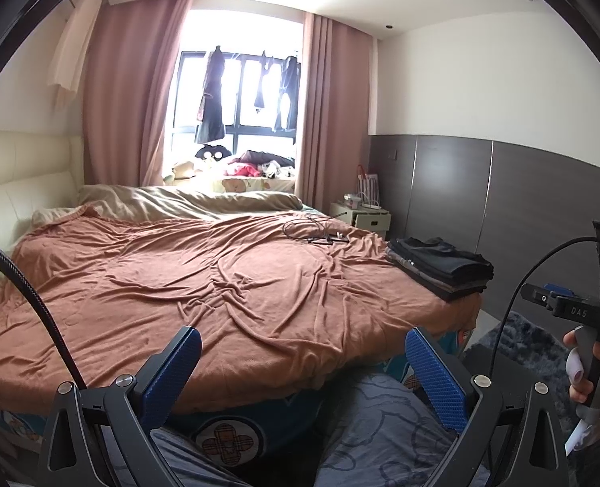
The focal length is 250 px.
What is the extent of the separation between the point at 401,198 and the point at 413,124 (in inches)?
23.88

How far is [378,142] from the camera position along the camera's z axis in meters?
1.93

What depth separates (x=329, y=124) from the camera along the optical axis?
6.056 ft

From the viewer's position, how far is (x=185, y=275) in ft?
2.06

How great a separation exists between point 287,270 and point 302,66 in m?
1.89

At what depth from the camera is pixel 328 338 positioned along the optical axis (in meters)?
0.41

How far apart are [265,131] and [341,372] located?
7.122 ft

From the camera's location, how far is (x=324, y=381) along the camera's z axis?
36.8cm

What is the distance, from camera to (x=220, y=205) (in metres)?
1.31

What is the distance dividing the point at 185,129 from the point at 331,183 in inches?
53.19

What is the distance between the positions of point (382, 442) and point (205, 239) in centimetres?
87.0

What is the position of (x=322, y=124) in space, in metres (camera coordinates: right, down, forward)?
(0.184, -0.968, 1.822)

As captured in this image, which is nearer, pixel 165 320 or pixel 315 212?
pixel 165 320

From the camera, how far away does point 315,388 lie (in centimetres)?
36.5

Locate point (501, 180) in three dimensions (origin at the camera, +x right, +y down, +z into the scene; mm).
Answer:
(1167, -383, 1033)

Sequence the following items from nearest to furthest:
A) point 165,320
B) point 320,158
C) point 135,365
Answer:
point 135,365 → point 165,320 → point 320,158

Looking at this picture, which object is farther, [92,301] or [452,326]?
[452,326]

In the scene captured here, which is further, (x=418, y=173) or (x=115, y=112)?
(x=418, y=173)

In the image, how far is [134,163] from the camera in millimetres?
1295

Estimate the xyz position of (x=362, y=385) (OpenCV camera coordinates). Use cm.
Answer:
(10.6, 23.7, 35.3)

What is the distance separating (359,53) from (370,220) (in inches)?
64.43

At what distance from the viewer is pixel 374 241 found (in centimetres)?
101.2

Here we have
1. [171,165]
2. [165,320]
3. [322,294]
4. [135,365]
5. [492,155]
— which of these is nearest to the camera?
[135,365]
